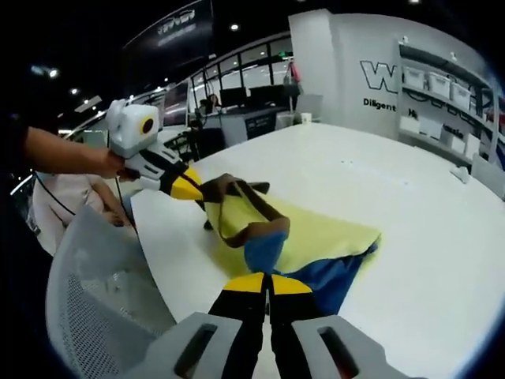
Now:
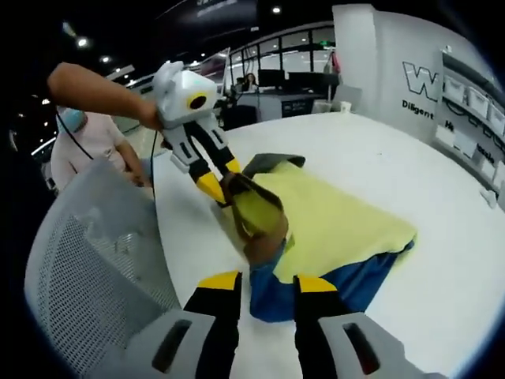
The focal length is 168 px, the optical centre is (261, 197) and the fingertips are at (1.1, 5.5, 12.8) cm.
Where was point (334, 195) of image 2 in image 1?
[299, 215]
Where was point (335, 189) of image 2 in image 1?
[301, 209]
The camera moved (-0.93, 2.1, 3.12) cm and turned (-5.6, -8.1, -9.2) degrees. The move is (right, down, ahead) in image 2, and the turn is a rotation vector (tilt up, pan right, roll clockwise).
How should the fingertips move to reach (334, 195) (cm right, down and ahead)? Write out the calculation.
Match in image 1: (299, 215)
Lens distortion: too large to triangulate
Estimated depth ≈ 26.6 cm
Right of the camera ≈ 12.2 cm
Down from the camera ≈ -0.4 cm
Offset = (right, down, depth) − fingertips = (12.2, -0.4, 26.6) − (1.1, 5.5, 12.8) = (11.1, -5.9, 13.8) cm
Between the fingers? no
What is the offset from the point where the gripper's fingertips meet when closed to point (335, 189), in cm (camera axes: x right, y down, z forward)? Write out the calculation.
Match in image 1: (301, 209)
Lens distortion: too large to triangulate
Estimated depth ≈ 28.1 cm
Right of the camera ≈ 13.3 cm
Down from the camera ≈ -1.4 cm
Offset = (right, down, depth) − fingertips = (13.3, -1.4, 28.1) − (1.1, 5.5, 12.8) = (12.2, -6.9, 15.3) cm
Between the fingers? no
